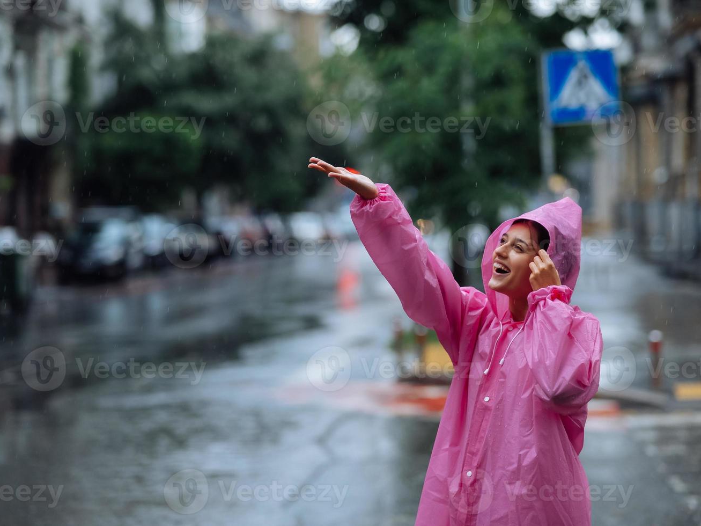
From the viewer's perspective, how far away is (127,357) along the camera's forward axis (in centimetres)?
1317

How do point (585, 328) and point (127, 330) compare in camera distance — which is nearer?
point (585, 328)

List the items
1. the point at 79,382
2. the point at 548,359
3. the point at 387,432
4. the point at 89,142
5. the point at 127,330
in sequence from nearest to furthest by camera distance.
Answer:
the point at 548,359, the point at 387,432, the point at 79,382, the point at 127,330, the point at 89,142

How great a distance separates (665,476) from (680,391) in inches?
124

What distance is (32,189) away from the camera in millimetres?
32859

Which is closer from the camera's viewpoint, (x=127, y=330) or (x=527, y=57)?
(x=527, y=57)

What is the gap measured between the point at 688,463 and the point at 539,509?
4727 mm

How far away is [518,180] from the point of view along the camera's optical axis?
39.6 feet

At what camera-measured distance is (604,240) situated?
128 feet

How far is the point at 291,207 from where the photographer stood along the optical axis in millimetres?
47019

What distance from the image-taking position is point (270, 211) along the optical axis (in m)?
49.1

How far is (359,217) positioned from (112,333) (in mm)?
13861

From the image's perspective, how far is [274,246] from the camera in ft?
148

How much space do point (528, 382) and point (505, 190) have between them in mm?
8965

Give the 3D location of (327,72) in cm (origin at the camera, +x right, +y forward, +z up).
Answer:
(-32, 1361, 274)

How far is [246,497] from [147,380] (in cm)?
516

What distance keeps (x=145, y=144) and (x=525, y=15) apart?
1882 cm

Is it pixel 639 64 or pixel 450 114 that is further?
pixel 639 64

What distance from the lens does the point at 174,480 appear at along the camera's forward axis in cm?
693

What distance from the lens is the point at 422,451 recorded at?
7.52 metres

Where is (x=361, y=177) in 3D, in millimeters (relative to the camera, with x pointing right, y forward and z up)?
(32, 2797, 253)

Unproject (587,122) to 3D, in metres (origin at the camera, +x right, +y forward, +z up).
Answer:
(2.78, 11.05, 1.65)

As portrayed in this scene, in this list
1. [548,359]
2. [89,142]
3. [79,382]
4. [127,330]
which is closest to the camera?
[548,359]
